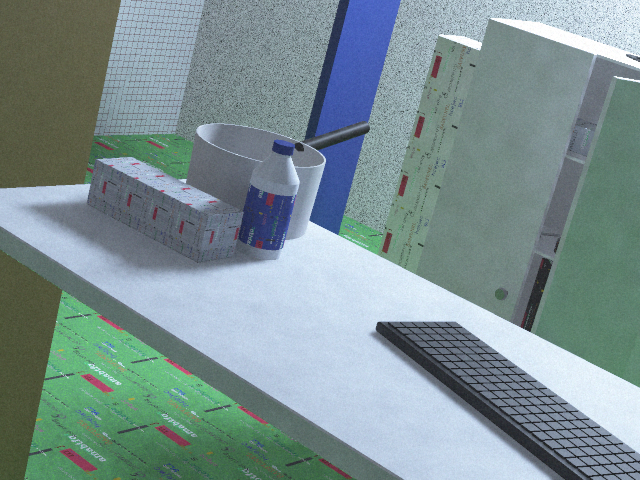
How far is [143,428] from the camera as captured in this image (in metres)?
3.003

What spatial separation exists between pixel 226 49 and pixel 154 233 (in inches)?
147.35

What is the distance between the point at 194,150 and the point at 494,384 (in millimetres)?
628

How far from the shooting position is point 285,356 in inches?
59.19

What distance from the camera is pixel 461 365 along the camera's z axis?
61.73 inches

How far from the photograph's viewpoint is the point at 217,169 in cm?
187.5

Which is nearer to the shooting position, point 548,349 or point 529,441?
point 529,441

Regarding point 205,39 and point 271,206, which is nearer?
point 271,206

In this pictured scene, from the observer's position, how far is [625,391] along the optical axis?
5.489ft

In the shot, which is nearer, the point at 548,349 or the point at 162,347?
the point at 162,347

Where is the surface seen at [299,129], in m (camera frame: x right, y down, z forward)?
(-0.082, -0.444, 5.216)

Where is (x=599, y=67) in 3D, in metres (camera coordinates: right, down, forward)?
(0.621, -0.383, 2.885)

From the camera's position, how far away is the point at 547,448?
1406mm

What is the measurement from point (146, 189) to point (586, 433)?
0.684 m

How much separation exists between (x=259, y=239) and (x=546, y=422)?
52.0cm

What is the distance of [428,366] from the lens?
156.5cm

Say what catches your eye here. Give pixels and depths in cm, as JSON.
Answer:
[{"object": "box", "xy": [165, 208], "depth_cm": 175.6}, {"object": "bottle", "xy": [269, 204], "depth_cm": 178.5}]

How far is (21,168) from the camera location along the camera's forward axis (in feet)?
7.491
